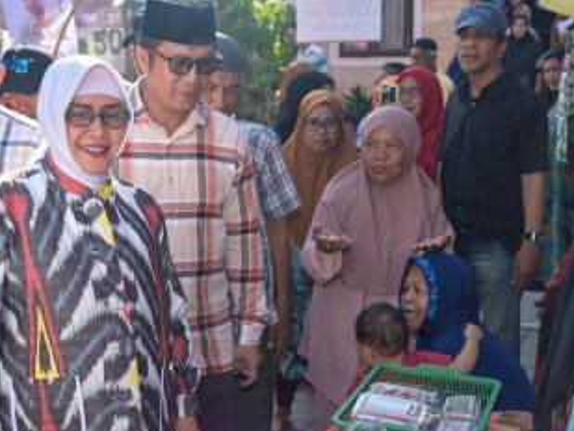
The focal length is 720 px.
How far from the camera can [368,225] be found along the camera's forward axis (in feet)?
12.5

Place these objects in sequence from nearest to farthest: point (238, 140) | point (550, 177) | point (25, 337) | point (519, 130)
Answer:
1. point (25, 337)
2. point (238, 140)
3. point (519, 130)
4. point (550, 177)

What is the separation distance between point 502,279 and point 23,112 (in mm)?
2767

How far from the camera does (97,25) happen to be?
20141 mm

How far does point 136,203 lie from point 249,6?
1194cm

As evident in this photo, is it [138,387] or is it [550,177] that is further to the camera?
[550,177]

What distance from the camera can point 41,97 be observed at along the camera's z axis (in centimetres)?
216

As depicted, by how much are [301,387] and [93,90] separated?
3.50m

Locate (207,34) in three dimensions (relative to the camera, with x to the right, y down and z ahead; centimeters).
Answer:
(-31, -71, 287)

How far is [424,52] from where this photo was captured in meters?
7.69

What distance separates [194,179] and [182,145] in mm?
138

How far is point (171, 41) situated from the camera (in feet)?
9.21

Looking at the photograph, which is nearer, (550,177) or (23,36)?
(550,177)

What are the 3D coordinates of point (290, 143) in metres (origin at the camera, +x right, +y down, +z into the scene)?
(0.03, -0.47, 4.77)

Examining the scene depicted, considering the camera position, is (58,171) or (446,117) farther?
(446,117)

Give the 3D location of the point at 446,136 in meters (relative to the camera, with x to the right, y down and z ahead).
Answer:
(1.02, -0.50, 4.54)

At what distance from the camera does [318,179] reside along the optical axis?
15.3 ft

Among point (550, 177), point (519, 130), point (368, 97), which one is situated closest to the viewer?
point (519, 130)

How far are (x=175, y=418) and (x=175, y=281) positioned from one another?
1.48 ft

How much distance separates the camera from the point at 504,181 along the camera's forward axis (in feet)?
13.5

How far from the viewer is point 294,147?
4736 millimetres

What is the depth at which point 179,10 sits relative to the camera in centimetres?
281

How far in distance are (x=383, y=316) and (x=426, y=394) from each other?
34.6 inches
